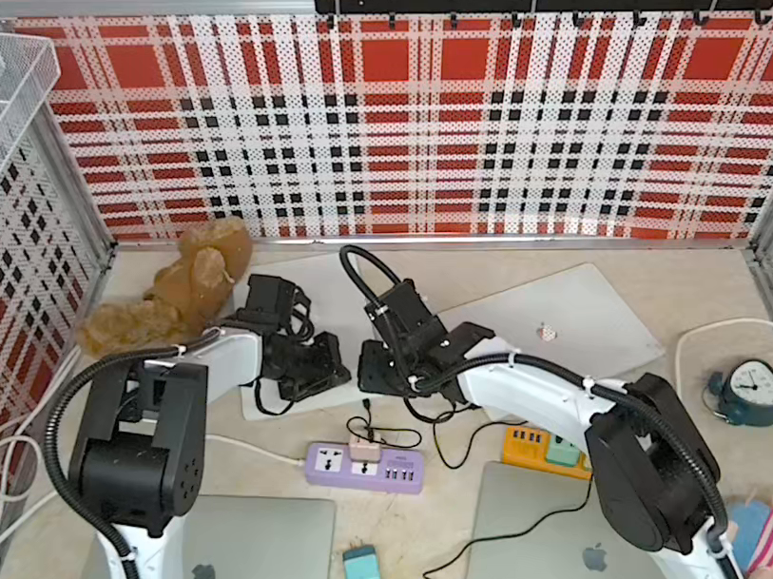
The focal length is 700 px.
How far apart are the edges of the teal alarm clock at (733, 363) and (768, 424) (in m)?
0.096
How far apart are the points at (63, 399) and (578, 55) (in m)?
0.825
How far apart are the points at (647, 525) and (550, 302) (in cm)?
60.0
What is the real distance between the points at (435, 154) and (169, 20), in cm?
44.7
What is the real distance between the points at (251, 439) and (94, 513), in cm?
43.1
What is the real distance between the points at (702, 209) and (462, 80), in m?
0.508
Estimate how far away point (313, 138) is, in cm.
111.3
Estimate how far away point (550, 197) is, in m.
1.237
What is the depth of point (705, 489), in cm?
59.8
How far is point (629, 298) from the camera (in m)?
1.141
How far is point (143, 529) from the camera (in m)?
0.578
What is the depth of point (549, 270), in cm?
118.7
